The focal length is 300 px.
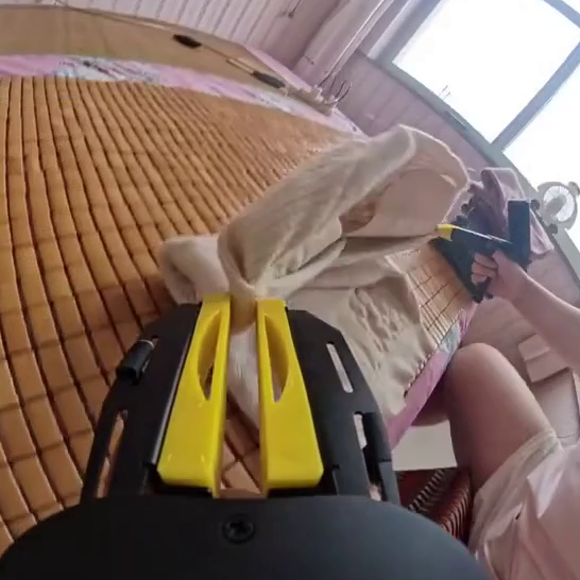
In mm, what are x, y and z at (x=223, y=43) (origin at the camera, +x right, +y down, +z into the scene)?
(-362, -1538, 1452)

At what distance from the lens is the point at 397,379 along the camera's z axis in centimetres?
44.6

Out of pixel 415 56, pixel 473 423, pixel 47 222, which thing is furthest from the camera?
pixel 415 56

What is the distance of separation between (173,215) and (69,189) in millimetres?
153

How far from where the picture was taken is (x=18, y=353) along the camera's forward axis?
0.188 meters

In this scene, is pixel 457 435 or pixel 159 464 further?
pixel 457 435

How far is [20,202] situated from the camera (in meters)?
0.260

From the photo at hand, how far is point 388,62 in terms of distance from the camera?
1894 mm

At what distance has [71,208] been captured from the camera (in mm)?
302

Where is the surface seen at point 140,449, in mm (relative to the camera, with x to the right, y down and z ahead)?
(-35, 38, 59)

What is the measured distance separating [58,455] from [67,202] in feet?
0.983

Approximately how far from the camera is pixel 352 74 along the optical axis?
6.434 ft

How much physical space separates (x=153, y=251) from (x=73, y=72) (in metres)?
0.623

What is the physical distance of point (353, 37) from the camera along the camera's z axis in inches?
66.96

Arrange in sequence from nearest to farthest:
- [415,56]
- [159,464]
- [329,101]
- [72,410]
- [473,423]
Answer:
[159,464]
[72,410]
[473,423]
[329,101]
[415,56]

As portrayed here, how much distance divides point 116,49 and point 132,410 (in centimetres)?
116.6

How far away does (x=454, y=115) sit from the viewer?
172.4cm

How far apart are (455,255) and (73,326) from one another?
107.4cm

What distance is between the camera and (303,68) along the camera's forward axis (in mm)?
1981

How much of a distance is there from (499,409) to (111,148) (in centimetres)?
87.9

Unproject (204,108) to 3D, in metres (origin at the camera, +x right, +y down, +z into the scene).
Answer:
(-0.212, -0.476, 0.677)

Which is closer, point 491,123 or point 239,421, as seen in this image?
point 239,421
